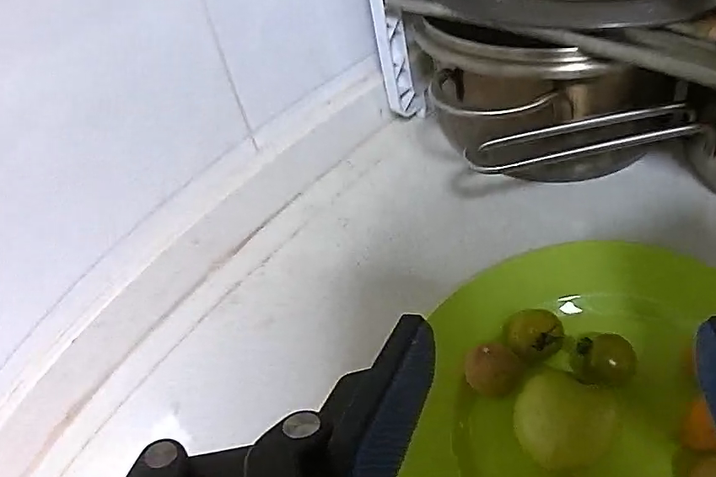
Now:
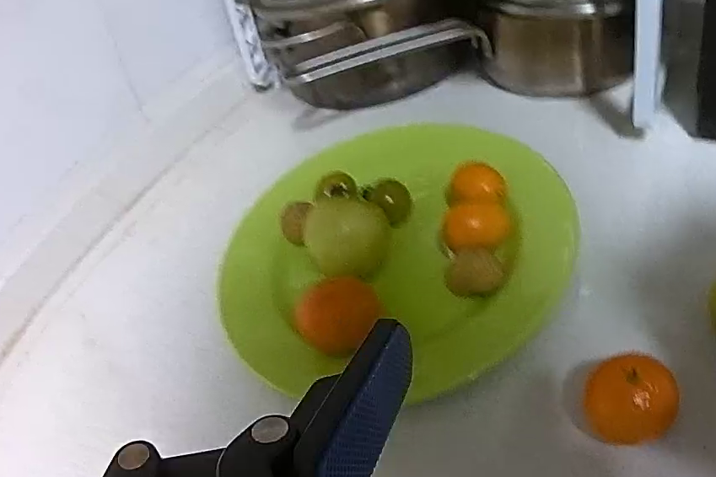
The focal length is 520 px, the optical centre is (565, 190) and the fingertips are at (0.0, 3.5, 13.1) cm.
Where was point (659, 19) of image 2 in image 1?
out of view
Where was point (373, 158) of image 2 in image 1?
[574, 281]
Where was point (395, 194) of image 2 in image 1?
[620, 356]
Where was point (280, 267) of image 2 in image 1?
[463, 418]
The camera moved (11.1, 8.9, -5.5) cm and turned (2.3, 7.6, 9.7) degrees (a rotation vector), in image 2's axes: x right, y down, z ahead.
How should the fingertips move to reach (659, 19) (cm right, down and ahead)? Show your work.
Match in image 1: out of view, so can't triangulate
Depth ~ 30.8 cm
Right of the camera ~ 5.8 cm
Down from the camera ~ -10.7 cm
Offset = (right, down, depth) - fingertips = (5.8, -10.7, 30.8) - (0.0, 3.5, 13.1) = (5.8, -14.2, 17.7) cm
Between the fingers? no
